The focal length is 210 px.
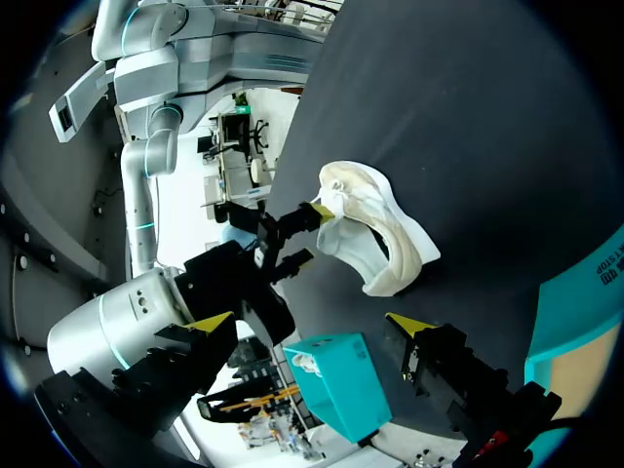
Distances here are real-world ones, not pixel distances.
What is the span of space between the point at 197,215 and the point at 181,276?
3787 millimetres

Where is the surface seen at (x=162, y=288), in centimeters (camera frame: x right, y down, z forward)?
(-12.3, 4.1, 13.6)

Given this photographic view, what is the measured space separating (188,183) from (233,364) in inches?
133.93

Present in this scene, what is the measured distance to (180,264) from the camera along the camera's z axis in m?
2.94

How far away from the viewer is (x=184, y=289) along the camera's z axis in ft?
0.52

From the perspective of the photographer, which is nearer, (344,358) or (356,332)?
(344,358)

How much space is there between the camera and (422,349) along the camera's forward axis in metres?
0.06

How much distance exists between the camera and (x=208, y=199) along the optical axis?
3519 millimetres

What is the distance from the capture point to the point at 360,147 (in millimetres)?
367

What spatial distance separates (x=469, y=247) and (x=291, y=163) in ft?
1.93

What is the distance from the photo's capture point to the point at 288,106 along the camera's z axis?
231.2cm

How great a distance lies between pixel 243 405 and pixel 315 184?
8.265 ft

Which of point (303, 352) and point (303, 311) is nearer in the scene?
point (303, 352)

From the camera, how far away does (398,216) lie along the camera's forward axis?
0.31 m

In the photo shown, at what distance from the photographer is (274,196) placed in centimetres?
87.8

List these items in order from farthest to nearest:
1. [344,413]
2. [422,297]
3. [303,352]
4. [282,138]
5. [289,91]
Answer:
[282,138], [289,91], [303,352], [344,413], [422,297]

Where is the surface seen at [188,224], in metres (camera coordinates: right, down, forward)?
(-2.189, -0.259, 3.253)

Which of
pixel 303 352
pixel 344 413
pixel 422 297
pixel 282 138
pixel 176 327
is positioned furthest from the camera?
pixel 282 138

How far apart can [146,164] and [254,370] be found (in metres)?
2.69

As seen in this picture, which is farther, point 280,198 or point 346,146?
point 280,198

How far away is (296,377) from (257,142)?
3.68m

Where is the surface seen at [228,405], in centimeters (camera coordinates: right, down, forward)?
(-94.9, 193.0, 167.4)

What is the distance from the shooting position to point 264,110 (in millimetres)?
3140
